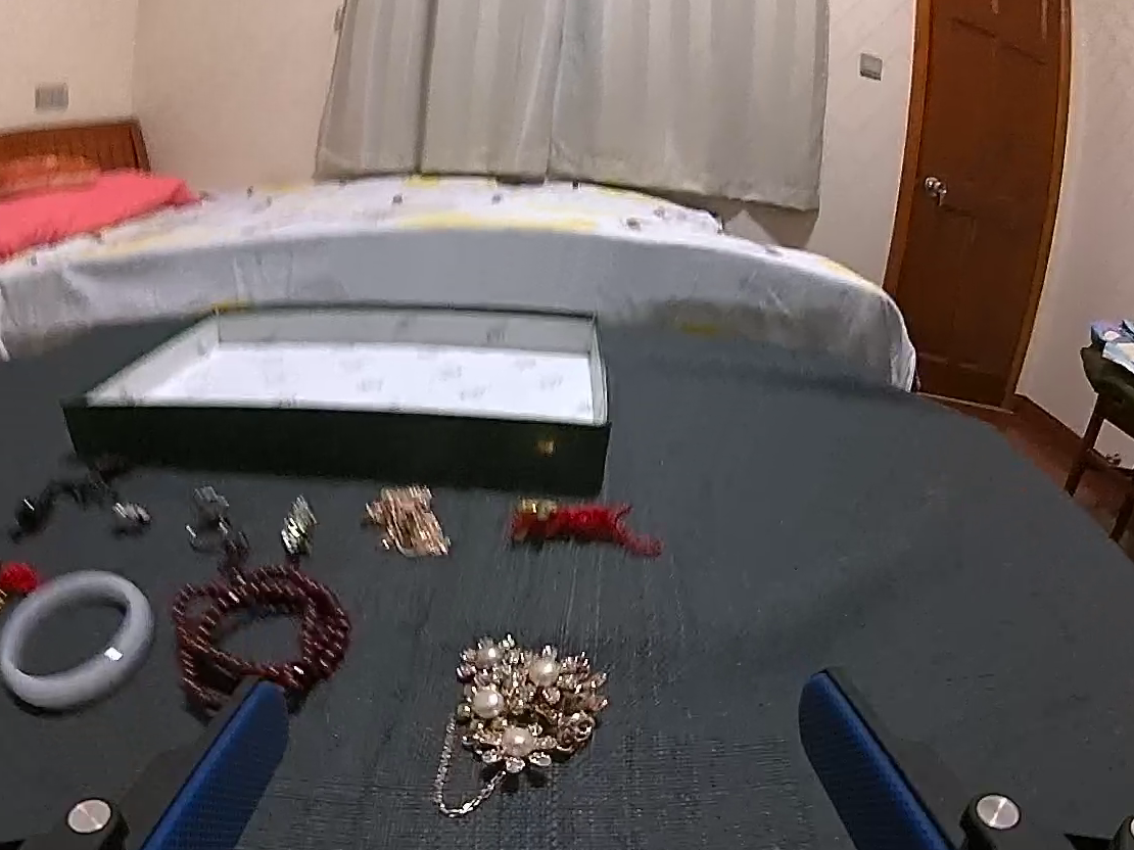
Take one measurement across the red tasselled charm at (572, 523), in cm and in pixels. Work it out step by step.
Actual size ≈ 5.3 cm
Endpoints: (512, 518), (634, 530)
Size in the image = √((634 − 512)² + (530 − 518)²) = 123 px
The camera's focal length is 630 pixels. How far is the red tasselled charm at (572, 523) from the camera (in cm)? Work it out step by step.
Distance = focal length × actual size / size in the image = 630 × 5.3 / 123 = 27.1 cm
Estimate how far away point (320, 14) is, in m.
1.574
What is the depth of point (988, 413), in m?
2.121
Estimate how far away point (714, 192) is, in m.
1.800
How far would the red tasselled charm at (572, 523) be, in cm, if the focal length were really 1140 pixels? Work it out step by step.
Distance = focal length × actual size / size in the image = 1140 × 5.3 / 123 = 49.1 cm
